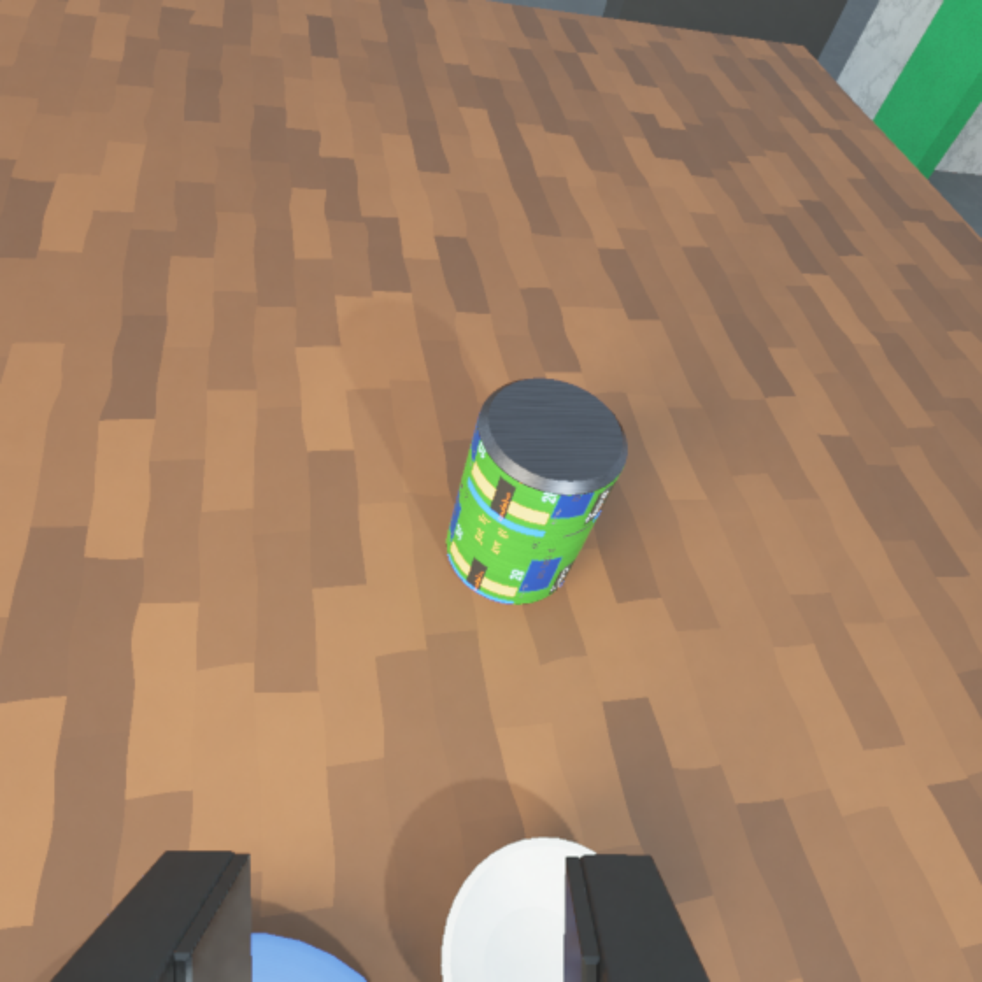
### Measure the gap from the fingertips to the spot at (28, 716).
About 321 millimetres

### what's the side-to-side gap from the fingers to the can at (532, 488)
Right: 28 millimetres

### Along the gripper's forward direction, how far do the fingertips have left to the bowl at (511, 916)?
About 224 millimetres

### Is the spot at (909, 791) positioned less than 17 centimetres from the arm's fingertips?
No

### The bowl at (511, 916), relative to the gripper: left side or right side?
Right

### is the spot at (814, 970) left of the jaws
No

